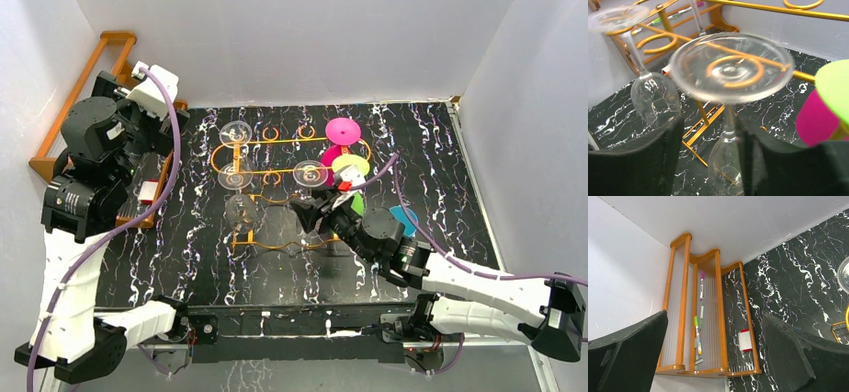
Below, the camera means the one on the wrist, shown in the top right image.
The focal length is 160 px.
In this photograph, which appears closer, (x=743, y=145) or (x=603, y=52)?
(x=743, y=145)

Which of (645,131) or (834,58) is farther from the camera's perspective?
(834,58)

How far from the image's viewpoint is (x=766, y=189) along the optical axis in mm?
75

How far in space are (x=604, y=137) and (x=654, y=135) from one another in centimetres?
51.8

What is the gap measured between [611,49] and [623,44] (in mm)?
141

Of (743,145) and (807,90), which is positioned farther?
(807,90)

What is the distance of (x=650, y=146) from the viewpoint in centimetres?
7.6

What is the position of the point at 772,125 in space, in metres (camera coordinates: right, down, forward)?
(0.147, 0.072, 0.434)

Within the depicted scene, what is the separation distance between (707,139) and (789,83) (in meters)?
0.321

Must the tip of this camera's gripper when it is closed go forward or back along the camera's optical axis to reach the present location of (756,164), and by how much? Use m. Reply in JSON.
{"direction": "back", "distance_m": 0.063}

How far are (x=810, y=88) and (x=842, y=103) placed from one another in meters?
0.493

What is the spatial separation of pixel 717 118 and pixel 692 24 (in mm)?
495

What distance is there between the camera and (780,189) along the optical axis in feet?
0.208

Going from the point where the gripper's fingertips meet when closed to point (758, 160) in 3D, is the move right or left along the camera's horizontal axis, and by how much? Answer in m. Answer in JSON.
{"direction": "right", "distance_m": 0.028}

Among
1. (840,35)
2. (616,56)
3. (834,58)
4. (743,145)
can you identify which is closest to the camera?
(743,145)

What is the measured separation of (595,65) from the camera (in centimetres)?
58.0

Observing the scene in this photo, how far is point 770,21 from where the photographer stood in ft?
2.135

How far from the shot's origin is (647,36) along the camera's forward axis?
60.6cm

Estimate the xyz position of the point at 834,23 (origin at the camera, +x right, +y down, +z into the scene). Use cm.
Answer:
(37.6, -24.6, 51.4)

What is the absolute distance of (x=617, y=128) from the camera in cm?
50.8

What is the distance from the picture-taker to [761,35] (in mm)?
715

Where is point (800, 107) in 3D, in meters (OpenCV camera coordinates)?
(0.235, 0.024, 0.458)

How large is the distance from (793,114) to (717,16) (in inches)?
24.24

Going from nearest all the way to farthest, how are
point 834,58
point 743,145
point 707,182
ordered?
1. point 743,145
2. point 707,182
3. point 834,58

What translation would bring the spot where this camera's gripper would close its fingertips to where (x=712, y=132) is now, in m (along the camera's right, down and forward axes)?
(-0.009, 0.074, 0.300)

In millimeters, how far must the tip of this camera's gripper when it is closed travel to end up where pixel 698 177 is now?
285

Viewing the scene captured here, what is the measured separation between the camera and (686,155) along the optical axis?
41.5cm
